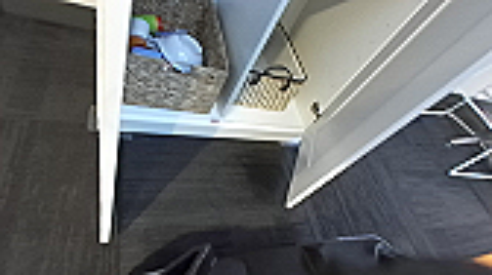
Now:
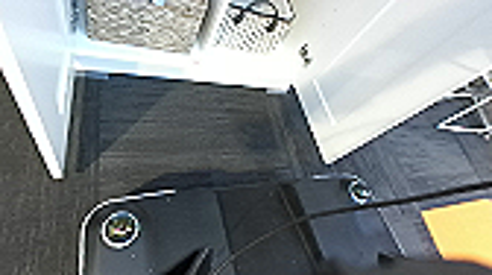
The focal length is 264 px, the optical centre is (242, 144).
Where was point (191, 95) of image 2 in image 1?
[210, 151]
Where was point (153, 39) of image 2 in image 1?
[176, 102]
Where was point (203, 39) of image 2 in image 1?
[223, 100]
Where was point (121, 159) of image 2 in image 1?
[142, 220]
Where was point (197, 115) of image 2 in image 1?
[215, 171]
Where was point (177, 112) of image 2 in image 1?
[196, 169]
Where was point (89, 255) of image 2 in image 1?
out of view
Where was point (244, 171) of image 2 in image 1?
[262, 227]
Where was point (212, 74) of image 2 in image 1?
[229, 131]
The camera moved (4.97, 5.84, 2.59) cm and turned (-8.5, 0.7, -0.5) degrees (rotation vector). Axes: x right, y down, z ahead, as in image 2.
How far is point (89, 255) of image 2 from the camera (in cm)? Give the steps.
In image 1: out of view, so can't triangulate
Depth by eye ≈ 38.1 cm
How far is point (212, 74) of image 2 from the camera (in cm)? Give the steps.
In image 1: (229, 131)
Lens distortion: small
With the camera's turn undone = (229, 131) rotated by (8.5, -0.7, 0.5) degrees = (226, 91)
Shift in y = 91 - 74 = 17 px
Pixels from centre = 91 - 144 = -53 px
Depth = (focal length · move down - pixels from centre · move ahead) / shift = (264 · 5.84 - (-53) · 2.59) / 17 = (1541.76 - (-137.27)) / 17 = 1679.03 / 17 = 98.8 cm
